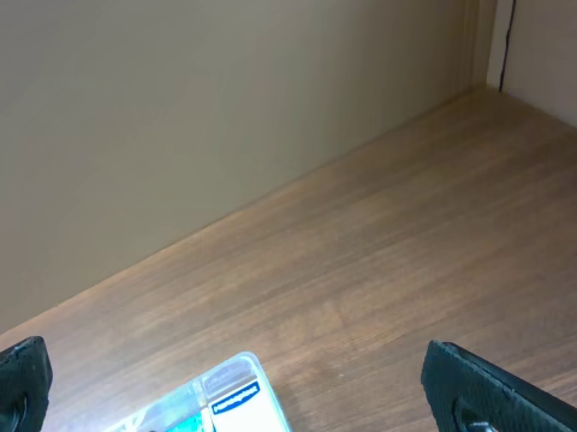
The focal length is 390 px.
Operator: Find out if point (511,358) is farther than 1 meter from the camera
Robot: No
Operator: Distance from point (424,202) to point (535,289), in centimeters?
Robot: 20.7 centimeters
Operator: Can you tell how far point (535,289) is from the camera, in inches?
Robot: 21.2 inches
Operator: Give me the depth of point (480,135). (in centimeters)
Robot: 74.3 centimeters
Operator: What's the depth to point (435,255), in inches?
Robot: 24.1 inches
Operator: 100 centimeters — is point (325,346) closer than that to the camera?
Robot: Yes
